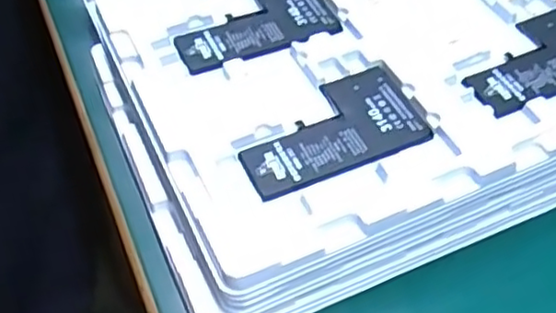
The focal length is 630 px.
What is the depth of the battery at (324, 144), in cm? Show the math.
Edges: (241, 164), (410, 99)
True span ≈ 9.3 cm
Span in the image = sqrt((410 - 241)^2 + (164 - 99)^2) = 181 px
Depth = focal length * true span / span in the image = 630 * 9.3 / 181 = 32.4 cm
